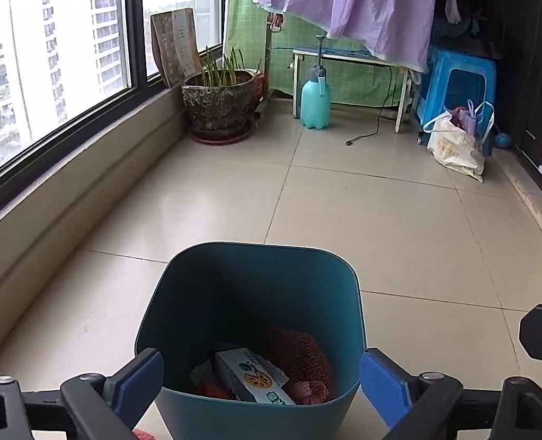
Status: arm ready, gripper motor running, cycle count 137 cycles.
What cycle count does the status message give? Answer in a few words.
137 cycles
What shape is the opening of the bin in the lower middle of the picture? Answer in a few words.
A square with rounded corners
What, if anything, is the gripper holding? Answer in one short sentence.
The gripper isn't holding anything.
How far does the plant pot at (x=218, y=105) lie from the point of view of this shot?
roughly 137 centimeters
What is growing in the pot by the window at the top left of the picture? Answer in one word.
Plant
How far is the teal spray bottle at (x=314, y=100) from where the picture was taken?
roughly 157 centimeters
